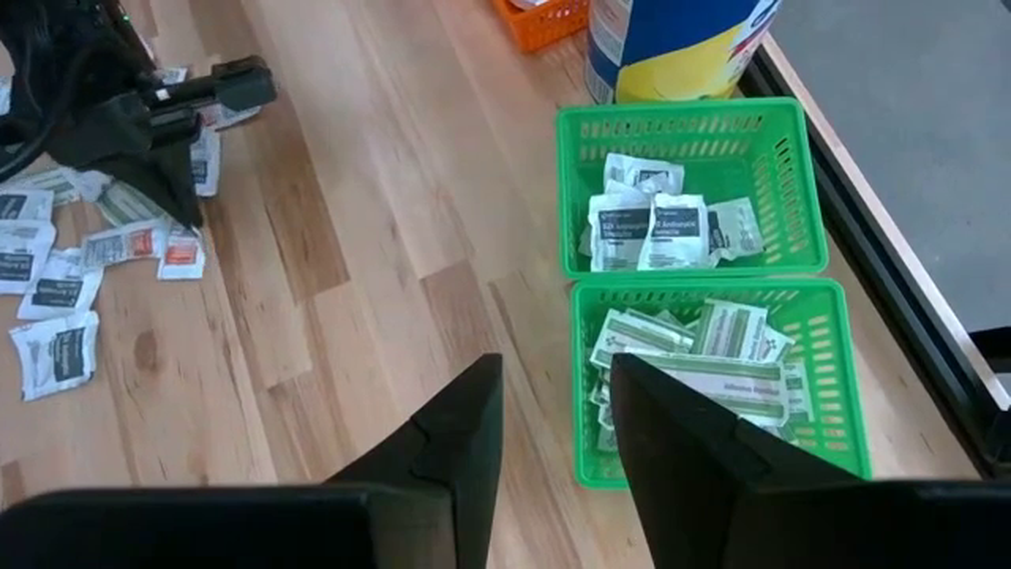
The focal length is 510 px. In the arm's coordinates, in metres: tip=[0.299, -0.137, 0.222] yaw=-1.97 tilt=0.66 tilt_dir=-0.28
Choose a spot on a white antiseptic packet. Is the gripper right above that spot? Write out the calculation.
White antiseptic packet: pixel (620, 207)
Going straight down, the gripper lands at: (563, 414)
Offset right in the image ≈ 0.040 m
Offset up in the image ≈ 0.132 m
Image right, in the arm's axes = (cos(yaw), sin(yaw)) = (cos(-1.97), sin(-1.97)) = (-0.389, -0.921)
Image up, in the arm's axes = (-sin(yaw), cos(yaw)) = (0.921, -0.389)
Move = offset right × image right + offset up × image up = 0.040 × (-0.389, -0.921) + 0.132 × (0.921, -0.389) = (0.106, -0.088) m
New position = tip + move = (0.299, -0.137) + (0.106, -0.088) = (0.405, -0.225) m
Length of the move = √(0.106² + (-0.088)²) = 0.138 m
Lined up (within 0.02 m)? 0.138 ≥ 0.02, so no
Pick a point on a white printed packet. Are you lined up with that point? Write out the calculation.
White printed packet: pixel (54, 342)
Going straight down, the gripper lands at: (563, 414)
Offset right in the image ≈ -0.358 m
Offset up in the image ≈ 0.048 m
Image right, in the arm's axes = (cos(yaw), sin(yaw)) = (cos(-1.97), sin(-1.97)) = (-0.389, -0.921)
Image up, in the arm's axes = (-sin(yaw), cos(yaw)) = (0.921, -0.389)
Move = offset right × image right + offset up × image up = -0.358 × (-0.389, -0.921) + 0.048 × (0.921, -0.389) = (0.183, 0.311) m
New position = tip + move = (0.299, -0.137) + (0.183, 0.311) = (0.482, 0.174) m
Length of the move = √(0.183² + 0.311²) = 0.361 m
Lined up (within 0.02 m)? 0.361 ≥ 0.02, so no
